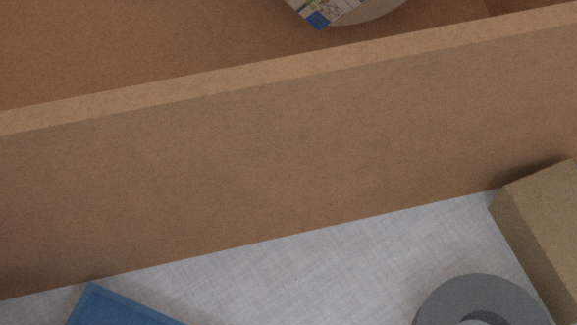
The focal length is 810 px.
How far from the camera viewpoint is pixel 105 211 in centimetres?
35.2

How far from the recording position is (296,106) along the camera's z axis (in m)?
0.310

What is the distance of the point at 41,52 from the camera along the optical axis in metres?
0.482

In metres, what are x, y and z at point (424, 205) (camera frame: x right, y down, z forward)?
(0.076, 0.024, 0.456)

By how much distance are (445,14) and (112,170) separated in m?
0.272

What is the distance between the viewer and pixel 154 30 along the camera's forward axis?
493 mm

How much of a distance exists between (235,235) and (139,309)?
61 mm

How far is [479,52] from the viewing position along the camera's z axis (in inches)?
12.12

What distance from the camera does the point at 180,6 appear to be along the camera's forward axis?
1.644 ft

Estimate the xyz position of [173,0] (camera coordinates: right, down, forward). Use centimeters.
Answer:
(-7.2, -10.1, 50.3)

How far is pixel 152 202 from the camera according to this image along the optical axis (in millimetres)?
357

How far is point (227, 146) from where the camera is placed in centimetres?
32.6

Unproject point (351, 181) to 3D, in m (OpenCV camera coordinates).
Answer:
(0.031, 0.009, 0.395)

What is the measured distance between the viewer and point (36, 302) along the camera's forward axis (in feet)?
1.383
